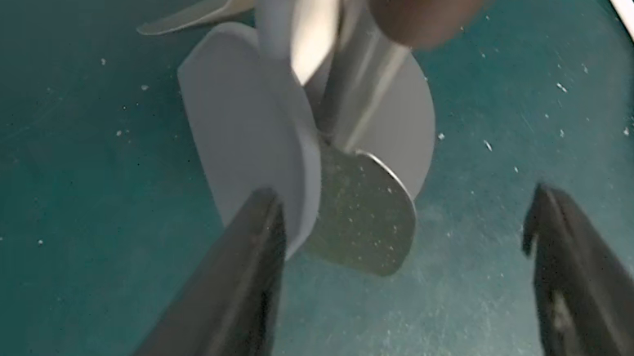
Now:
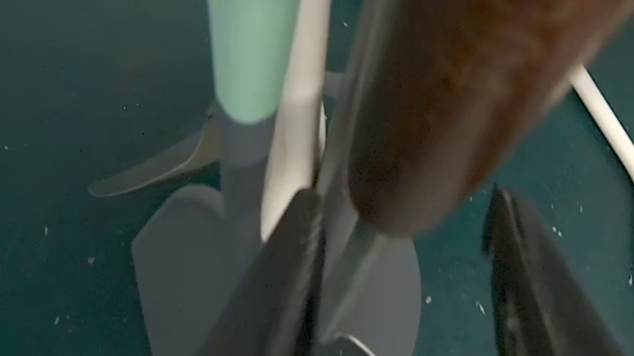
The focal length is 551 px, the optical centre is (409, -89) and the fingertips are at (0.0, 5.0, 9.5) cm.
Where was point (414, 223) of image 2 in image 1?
[429, 30]
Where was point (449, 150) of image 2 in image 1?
out of view
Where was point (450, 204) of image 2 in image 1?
[462, 12]
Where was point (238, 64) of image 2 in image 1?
out of view
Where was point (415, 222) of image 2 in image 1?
[430, 29]
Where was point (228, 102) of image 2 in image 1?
out of view
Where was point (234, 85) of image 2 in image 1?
out of view
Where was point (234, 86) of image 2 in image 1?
out of view
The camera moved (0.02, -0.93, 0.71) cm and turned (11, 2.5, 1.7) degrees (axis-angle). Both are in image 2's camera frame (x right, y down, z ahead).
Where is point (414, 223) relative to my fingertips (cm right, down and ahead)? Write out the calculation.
In image 1: (429, 30)
Lens distortion: small, but non-square pixels can throw off triangulation
Depth by eye ≈ 8.4 cm
Right of the camera ≈ 0.1 cm
Down from the camera ≈ 4.5 cm
Offset = (right, down, depth) − fingertips = (0.1, 4.5, 8.4) − (0.0, 5.0, 9.5) = (0.1, -0.5, -1.1) cm
If I closed now, would that point be between the fingertips? yes
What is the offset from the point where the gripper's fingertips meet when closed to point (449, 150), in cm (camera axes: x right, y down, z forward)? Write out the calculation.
In image 1: out of view, so can't triangulate
Depth by eye ≈ 6.8 cm
Right of the camera ≈ 0.5 cm
Down from the camera ≈ 2.8 cm
Offset = (right, down, depth) − fingertips = (0.5, 2.8, 6.8) − (0.0, 5.0, 9.5) = (0.5, -2.2, -2.7) cm
If I closed now, would that point be between the fingertips? no
